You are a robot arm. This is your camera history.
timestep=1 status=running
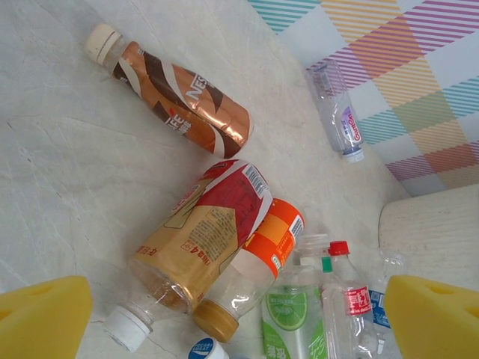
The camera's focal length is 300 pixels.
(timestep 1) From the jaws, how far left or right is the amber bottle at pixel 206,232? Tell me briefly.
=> About 23 mm left, I think.
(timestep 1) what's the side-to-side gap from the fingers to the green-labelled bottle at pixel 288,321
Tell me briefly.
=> Estimate: 54 mm right.
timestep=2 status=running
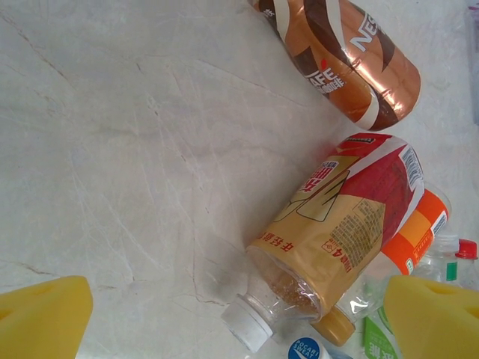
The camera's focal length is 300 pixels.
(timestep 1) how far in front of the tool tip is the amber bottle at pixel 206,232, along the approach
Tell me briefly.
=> Approximately 123 mm.
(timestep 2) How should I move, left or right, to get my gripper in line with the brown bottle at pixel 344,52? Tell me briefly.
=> The answer is right.
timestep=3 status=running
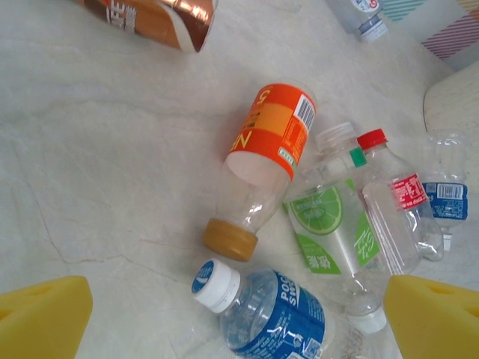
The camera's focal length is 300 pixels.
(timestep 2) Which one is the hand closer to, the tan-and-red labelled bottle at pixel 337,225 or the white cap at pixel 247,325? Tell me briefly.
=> That's the white cap.
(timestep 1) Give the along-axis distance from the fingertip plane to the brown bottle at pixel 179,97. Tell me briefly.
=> Around 198 mm forward.
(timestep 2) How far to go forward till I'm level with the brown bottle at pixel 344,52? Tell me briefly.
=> Roughly 142 mm.
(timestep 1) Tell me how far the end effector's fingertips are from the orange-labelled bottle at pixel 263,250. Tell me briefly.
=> Around 195 mm, I'd say.
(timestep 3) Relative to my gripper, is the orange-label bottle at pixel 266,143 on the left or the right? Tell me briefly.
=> Right, that's it.
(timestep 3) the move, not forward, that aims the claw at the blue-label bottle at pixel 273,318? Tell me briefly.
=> 23 mm right and 86 mm down, roughly.
